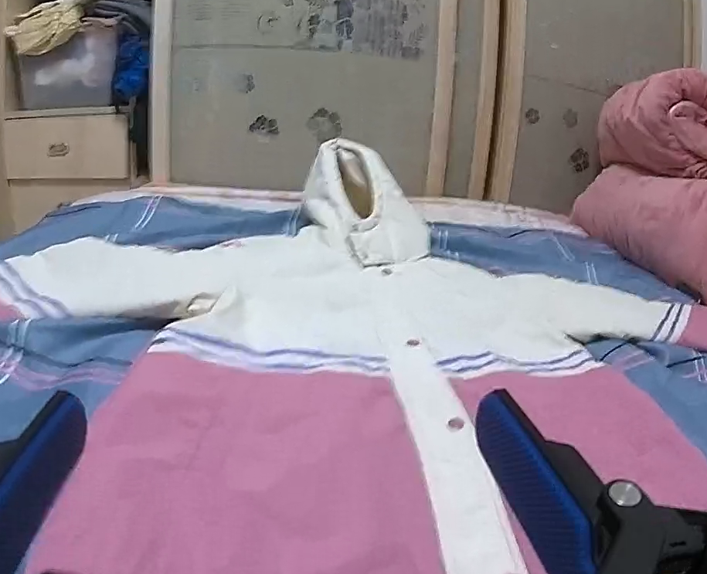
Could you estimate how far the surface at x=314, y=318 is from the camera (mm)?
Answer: About 562 mm.
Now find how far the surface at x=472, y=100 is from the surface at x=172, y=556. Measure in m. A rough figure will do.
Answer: About 1.35 m.
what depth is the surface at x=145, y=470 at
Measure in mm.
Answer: About 277 mm.
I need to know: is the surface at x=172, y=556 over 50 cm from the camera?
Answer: No.
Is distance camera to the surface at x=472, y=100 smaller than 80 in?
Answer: Yes.
